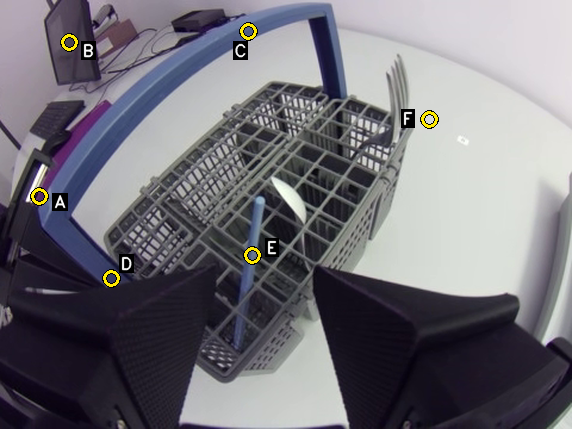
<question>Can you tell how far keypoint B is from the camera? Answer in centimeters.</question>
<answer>Looking through the camera, keypoint B is about 57.0 centimeters away.</answer>
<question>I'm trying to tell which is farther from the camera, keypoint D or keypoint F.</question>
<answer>Measured from the camera, the farther of keypoint D and keypoint F is keypoint F.</answer>
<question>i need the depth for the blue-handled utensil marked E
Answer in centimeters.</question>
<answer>The estimated depth of the blue-handled utensil marked E from the camera is 12.3 centimeters.</answer>
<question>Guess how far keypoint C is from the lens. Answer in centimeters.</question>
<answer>As far as I can tell, keypoint C is 10.8 centimeters from the camera.</answer>
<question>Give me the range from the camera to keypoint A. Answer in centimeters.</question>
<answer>The image puts keypoint A at a depth of 43.4 centimeters.</answer>
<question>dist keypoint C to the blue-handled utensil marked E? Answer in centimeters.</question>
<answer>A straight line from keypoint C to the blue-handled utensil marked E would be 10.8 centimeters long.</answer>
